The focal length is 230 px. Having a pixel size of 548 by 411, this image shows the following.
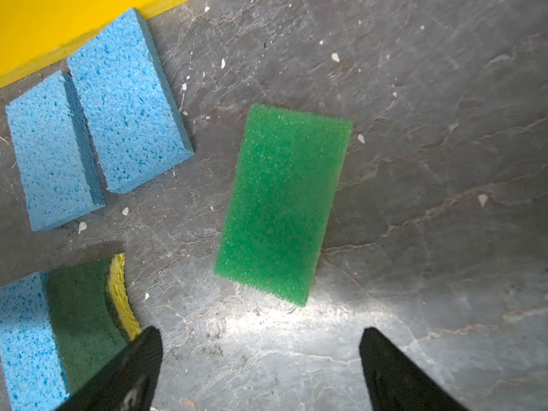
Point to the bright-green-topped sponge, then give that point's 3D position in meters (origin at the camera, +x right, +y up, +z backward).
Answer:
(282, 203), at (0.005, 0.001, -0.150)

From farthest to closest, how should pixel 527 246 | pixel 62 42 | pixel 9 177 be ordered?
pixel 9 177
pixel 62 42
pixel 527 246

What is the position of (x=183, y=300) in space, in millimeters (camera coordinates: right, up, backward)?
(-75, -74, -187)

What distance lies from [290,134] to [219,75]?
0.082m

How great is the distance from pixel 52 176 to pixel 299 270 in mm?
230

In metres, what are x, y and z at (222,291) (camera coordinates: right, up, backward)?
(-0.041, -0.064, -0.180)

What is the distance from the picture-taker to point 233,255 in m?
0.157

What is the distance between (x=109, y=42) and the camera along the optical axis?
0.182 m

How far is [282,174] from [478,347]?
0.156 m

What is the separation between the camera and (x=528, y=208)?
0.143m

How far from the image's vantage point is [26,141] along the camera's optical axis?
7.97 inches

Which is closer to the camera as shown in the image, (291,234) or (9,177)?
(291,234)

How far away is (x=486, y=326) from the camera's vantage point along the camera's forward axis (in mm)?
147

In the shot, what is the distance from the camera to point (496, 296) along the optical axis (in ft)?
0.479

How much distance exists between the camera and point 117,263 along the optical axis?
191 millimetres

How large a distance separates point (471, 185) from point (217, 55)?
0.197 m

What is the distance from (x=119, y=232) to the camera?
19.9 centimetres

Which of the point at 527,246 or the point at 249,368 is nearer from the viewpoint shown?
the point at 527,246
